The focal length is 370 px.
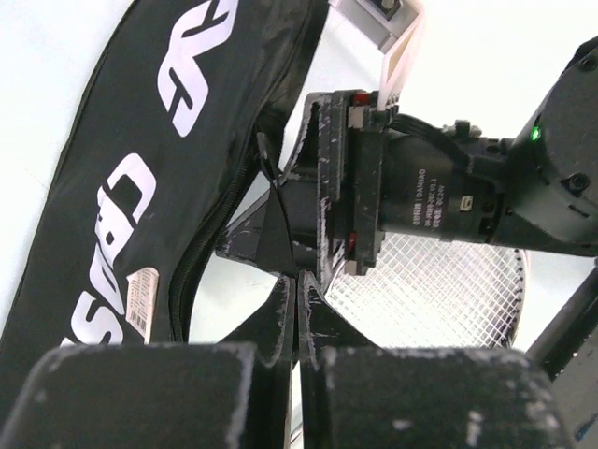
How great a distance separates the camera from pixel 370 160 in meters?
0.165

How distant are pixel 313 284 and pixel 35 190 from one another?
1.072 feet

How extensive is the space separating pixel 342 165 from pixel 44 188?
11.90 inches

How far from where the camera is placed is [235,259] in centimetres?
22.0

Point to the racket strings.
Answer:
[448,290]

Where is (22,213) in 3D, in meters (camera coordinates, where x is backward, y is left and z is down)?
(-0.325, 0.248, -0.015)

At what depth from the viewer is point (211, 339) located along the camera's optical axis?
34.1cm

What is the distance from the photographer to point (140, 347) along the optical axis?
0.034m

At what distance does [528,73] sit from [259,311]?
1.539 ft

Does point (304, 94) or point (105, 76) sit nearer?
point (105, 76)

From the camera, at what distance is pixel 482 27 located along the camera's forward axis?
41.1 cm

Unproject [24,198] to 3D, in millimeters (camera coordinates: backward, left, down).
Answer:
(-326, 247, -28)

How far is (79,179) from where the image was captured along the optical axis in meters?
0.322

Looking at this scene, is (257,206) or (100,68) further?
(100,68)

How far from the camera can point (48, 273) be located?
32.0 centimetres

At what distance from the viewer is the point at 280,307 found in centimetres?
9.7

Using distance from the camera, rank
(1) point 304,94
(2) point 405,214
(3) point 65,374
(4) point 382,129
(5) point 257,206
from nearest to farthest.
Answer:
(3) point 65,374 → (4) point 382,129 → (2) point 405,214 → (5) point 257,206 → (1) point 304,94

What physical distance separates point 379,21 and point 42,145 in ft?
1.054
